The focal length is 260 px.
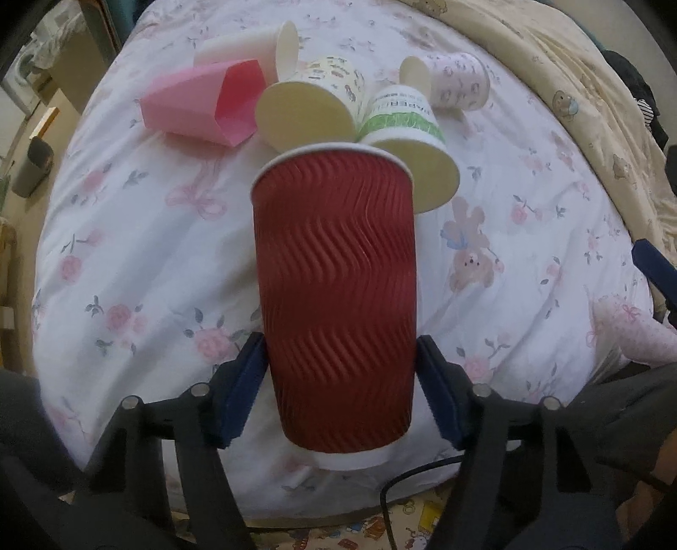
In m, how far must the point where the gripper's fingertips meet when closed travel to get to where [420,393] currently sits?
0.063

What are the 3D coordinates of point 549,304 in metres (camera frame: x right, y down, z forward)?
(0.187, 0.029, 0.177)

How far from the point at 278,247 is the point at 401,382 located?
7.4cm

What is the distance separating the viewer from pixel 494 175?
0.210m

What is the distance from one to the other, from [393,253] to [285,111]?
116mm

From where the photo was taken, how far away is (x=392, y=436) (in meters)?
0.093

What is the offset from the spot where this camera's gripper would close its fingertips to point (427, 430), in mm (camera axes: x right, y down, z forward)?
(54, 64, 3)

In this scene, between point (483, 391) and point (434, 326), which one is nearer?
point (483, 391)

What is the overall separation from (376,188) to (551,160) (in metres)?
0.307

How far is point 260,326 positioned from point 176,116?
0.521 ft

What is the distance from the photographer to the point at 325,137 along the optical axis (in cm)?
15.2

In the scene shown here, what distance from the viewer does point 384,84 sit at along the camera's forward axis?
212 mm

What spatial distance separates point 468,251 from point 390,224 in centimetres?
11.1

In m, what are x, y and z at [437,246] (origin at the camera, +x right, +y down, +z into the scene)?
(0.070, -0.018, 0.177)

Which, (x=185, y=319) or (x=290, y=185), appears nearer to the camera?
(x=290, y=185)

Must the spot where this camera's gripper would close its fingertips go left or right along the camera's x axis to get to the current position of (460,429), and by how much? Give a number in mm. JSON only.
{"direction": "right", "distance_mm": 37}

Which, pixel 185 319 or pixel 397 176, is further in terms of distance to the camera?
pixel 185 319

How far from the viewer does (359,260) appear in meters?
0.093

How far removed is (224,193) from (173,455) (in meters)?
0.177

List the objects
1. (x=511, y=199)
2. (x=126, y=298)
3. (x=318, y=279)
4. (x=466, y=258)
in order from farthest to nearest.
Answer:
(x=511, y=199) > (x=466, y=258) > (x=126, y=298) > (x=318, y=279)

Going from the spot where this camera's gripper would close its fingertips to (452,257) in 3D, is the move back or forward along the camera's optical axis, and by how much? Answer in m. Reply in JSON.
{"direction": "forward", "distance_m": 0.045}

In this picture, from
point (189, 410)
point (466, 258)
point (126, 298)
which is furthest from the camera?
point (466, 258)

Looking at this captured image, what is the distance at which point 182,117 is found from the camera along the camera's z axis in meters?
0.133

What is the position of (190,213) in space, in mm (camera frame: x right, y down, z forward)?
(-101, -40, 152)

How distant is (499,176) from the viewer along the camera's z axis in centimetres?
21.1

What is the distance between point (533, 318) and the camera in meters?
0.166

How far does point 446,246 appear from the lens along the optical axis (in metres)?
0.178
